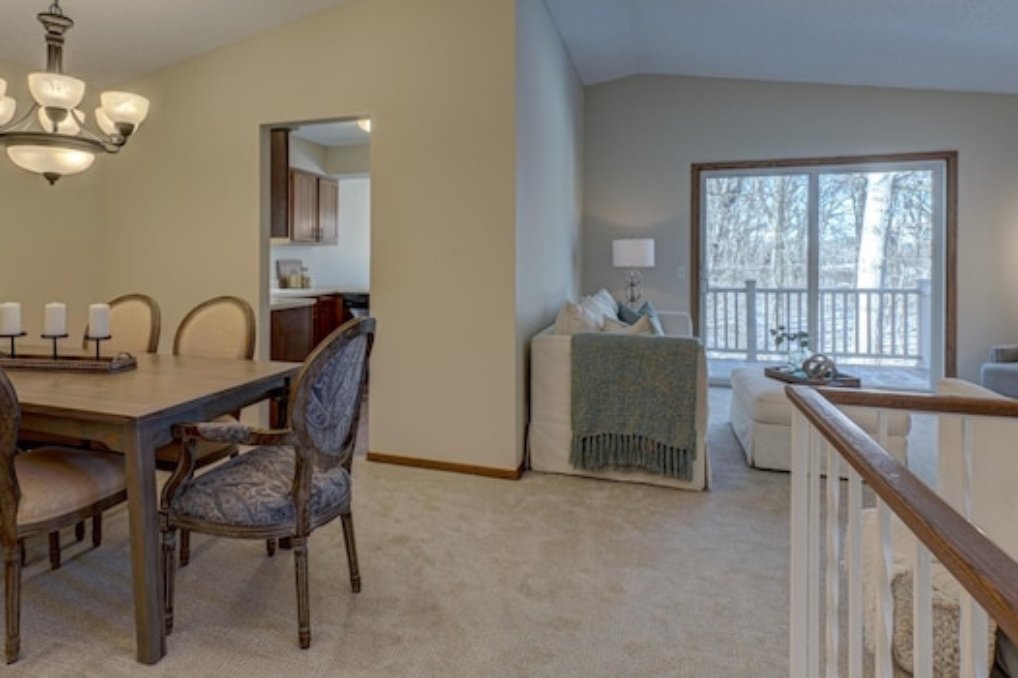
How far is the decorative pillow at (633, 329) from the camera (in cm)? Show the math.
Edges: (601, 329), (655, 329)
Actual size ≈ 30.1 cm
Apparent size = 655 - 601 = 54 px
Focal length ≈ 630 px
Distance from the camera = focal length * actual size / apparent size = 630 * 30.1 / 54 = 351.2 cm
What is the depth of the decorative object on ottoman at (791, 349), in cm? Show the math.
Edges: (787, 326), (787, 366)
Actual size ≈ 26.6 cm
Apparent size = 366 - 326 = 40 px
Distance from the camera = focal length * actual size / apparent size = 630 * 26.6 / 40 = 418.9 cm
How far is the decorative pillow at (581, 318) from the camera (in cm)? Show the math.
Edges: (555, 320), (603, 320)
Actual size ≈ 28.2 cm
Apparent size = 603 - 555 = 48 px
Distance from the camera = focal length * actual size / apparent size = 630 * 28.2 / 48 = 370.1 cm
